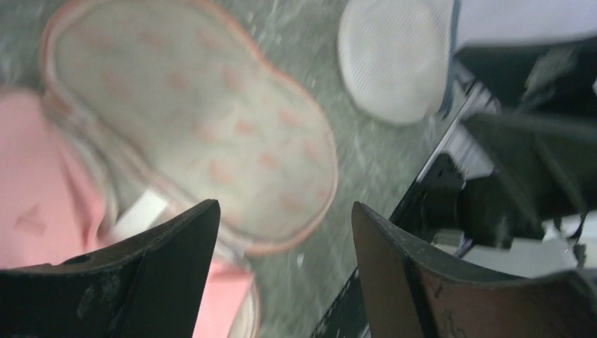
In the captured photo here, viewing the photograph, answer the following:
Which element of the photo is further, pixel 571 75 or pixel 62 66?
pixel 62 66

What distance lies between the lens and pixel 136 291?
73mm

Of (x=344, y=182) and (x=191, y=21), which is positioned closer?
(x=191, y=21)

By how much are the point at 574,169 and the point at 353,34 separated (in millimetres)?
274

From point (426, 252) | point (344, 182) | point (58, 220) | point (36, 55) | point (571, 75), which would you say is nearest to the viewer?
point (426, 252)

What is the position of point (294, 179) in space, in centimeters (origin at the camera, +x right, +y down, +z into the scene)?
(-0.3, 1.0, 35.7)

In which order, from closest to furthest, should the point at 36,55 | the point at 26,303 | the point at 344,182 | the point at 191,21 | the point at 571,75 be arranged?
the point at 26,303, the point at 571,75, the point at 36,55, the point at 191,21, the point at 344,182

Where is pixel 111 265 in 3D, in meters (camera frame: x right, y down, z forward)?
(-0.043, 0.022, 0.070)

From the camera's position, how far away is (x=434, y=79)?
342 millimetres

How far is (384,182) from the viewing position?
0.43 m

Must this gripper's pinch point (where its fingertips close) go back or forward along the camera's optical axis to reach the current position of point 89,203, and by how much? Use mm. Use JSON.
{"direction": "forward", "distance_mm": 78}

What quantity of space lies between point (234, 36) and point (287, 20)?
0.08 metres

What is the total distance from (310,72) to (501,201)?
0.877 feet

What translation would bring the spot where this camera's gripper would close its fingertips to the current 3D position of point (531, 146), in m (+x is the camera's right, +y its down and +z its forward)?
(0.125, -0.030, 0.004)

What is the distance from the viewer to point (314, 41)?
38.6 cm

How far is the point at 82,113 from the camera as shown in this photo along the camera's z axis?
260mm

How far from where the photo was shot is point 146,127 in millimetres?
284

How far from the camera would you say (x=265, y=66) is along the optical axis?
34.9 cm

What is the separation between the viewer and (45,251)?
21.0cm

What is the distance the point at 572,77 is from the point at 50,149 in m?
0.36

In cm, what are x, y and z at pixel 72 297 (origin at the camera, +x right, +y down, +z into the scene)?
(-3.9, 2.2, 5.2)

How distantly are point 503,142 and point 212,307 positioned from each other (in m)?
0.24

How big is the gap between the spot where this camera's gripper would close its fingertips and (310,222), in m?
0.22

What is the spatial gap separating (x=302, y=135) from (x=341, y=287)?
0.639 ft

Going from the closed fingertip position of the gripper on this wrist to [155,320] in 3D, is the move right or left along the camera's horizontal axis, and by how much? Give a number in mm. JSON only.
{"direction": "left", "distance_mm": 33}

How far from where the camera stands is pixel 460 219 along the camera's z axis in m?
0.39

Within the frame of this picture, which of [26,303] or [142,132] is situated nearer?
[26,303]
